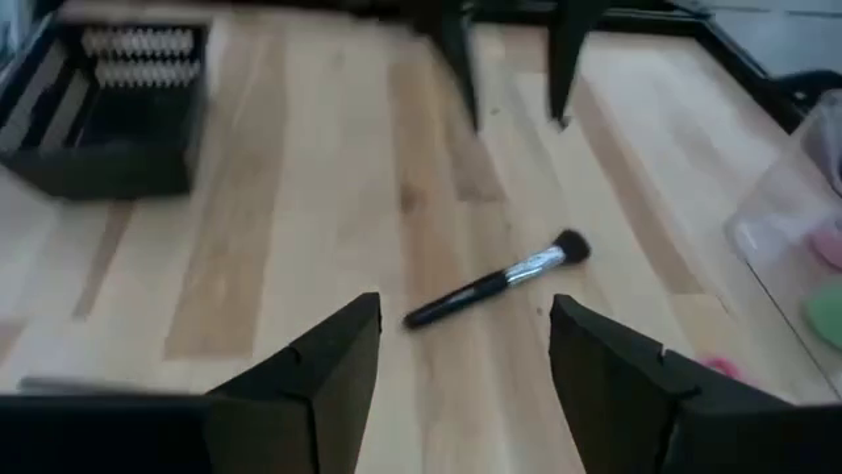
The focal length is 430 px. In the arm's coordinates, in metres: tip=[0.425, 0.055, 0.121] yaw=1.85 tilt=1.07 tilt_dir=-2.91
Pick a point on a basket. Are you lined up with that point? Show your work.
Basket: at (103, 94)
Spot straight below the gripper: (416, 451)
Error right in the image ≈ -0.262 m
Error up in the image ≈ 0.257 m
Image right, in the arm's axes = (cos(yaw), sin(yaw)) = (cos(1.85), sin(1.85)) = (-0.276, 0.961)
Image up, in the arm's axes = (-sin(yaw), cos(yaw)) = (-0.961, -0.276)
Move = error right · image right + error up · image up = -0.262 · (-0.276, 0.961) + 0.257 · (-0.961, -0.276) = (-0.175, -0.323) m
Target = tip + move = (0.425, 0.055) + (-0.175, -0.323) = (0.250, -0.268) m
Distance to move = √((-0.175)² + (-0.323)²) = 0.367 m
Lined up (within 0.02 m)? 0.367 ≥ 0.02, so no
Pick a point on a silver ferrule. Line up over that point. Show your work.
Silver ferrule: at (547, 258)
Spot straight below the gripper: (416, 451)
Error right in the image ≈ 0.085 m
Error up in the image ≈ 0.118 m
Image right, in the arm's axes = (cos(yaw), sin(yaw)) = (cos(1.85), sin(1.85)) = (-0.276, 0.961)
Image up, in the arm's axes = (-sin(yaw), cos(yaw)) = (-0.961, -0.276)
Move = error right · image right + error up · image up = 0.085 · (-0.276, 0.961) + 0.118 · (-0.961, -0.276) = (-0.137, 0.049) m
Target = tip + move = (0.425, 0.055) + (-0.137, 0.049) = (0.288, 0.104) m
Distance to move = √((-0.137)² + 0.049²) = 0.145 m
Lined up before the move (within 0.02 m)? 0.145 ≥ 0.02, so no
